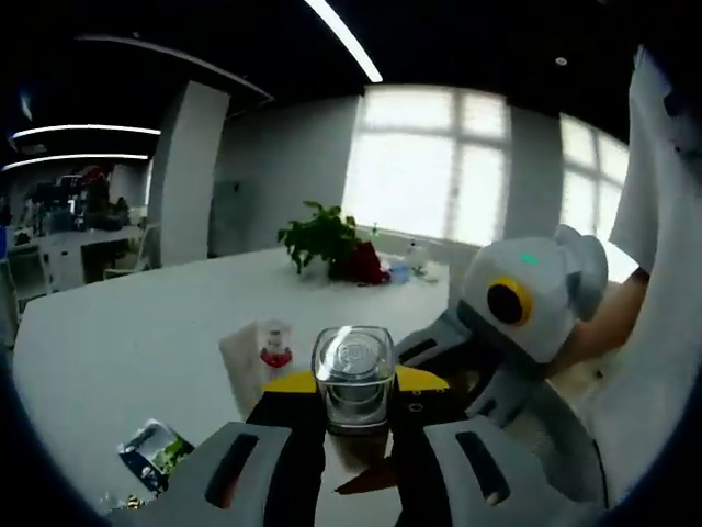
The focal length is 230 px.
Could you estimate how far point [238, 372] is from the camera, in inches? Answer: Around 8.4 in
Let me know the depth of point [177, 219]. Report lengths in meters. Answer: Around 2.150 m
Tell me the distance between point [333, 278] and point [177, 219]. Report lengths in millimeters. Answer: Around 2359 mm
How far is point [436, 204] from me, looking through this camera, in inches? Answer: Around 90.2 in
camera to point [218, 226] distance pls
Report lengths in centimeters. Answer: Around 328.5 cm
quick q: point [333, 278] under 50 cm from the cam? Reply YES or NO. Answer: NO
